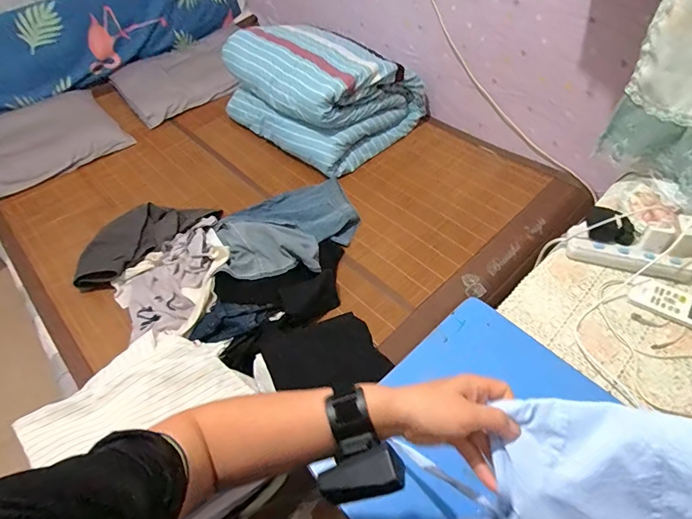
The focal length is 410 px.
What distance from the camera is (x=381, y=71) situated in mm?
1403

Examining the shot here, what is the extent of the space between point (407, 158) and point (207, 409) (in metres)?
1.361

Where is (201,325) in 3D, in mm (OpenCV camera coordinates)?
(-375, 171, 1076)

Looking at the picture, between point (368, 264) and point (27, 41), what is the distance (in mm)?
1818

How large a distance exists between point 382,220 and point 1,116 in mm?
1653

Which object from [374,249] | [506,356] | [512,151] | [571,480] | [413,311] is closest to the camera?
[571,480]

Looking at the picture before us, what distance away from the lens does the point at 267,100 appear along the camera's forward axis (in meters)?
1.544

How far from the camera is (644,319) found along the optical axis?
0.716 metres

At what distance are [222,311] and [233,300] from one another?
2.27 inches

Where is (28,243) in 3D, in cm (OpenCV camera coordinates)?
(-110.5, -5.7, 144.5)

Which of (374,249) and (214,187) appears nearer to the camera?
(374,249)

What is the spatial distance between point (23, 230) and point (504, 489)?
1.659m

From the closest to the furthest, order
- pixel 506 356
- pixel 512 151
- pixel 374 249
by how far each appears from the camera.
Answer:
pixel 506 356, pixel 374 249, pixel 512 151

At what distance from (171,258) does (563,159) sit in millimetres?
1320

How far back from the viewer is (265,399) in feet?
1.246

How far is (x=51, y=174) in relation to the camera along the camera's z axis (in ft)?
5.412

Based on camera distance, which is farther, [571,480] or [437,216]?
[437,216]

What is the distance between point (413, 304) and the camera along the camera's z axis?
1.155m

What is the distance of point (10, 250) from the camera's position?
4.703 feet

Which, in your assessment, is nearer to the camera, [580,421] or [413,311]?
[580,421]

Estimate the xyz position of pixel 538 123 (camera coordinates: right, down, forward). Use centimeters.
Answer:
(66.6, -47.2, 141.6)

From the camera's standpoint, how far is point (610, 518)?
332 millimetres

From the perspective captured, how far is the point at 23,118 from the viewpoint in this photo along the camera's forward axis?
1745 mm
